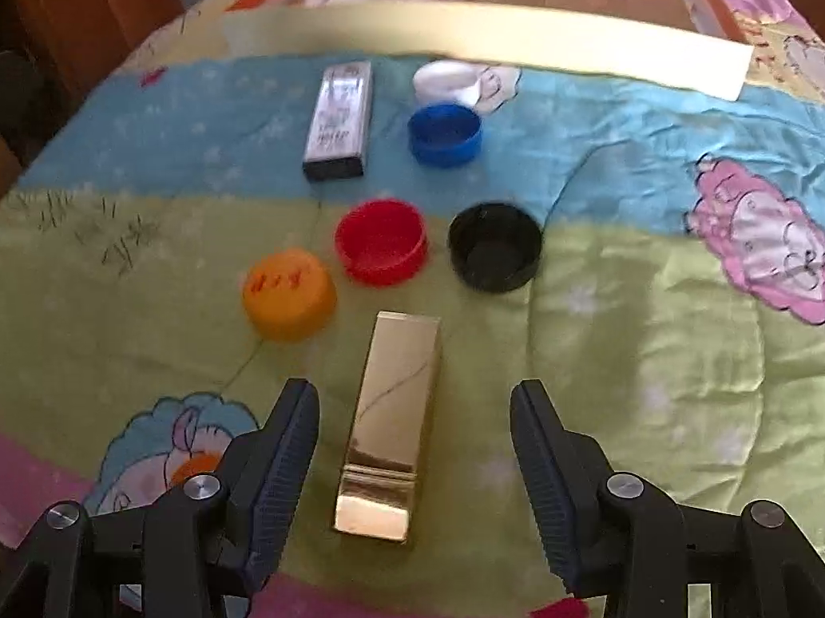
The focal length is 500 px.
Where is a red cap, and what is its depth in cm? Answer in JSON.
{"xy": [382, 242], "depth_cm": 16.6}
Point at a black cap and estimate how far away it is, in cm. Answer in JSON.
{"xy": [496, 246], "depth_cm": 15.8}
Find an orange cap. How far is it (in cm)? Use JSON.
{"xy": [290, 294], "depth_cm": 15.0}
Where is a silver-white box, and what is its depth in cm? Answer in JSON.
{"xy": [338, 120], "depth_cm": 20.6}
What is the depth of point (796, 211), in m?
0.162
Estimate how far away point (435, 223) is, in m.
0.176
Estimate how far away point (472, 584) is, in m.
0.102
